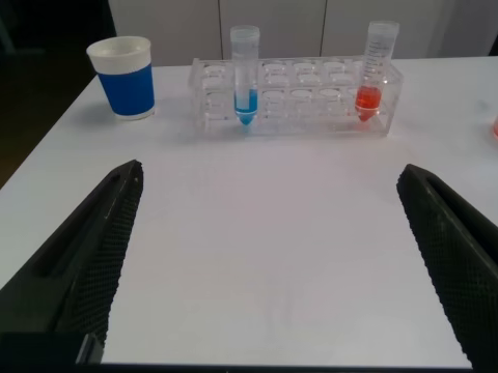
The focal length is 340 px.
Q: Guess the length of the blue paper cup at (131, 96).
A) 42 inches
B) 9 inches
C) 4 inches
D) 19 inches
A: C
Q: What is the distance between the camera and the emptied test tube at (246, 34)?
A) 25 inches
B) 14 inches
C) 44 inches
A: B
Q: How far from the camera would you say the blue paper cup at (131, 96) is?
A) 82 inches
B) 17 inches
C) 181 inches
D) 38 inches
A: B
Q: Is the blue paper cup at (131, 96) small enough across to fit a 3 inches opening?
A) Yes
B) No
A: A
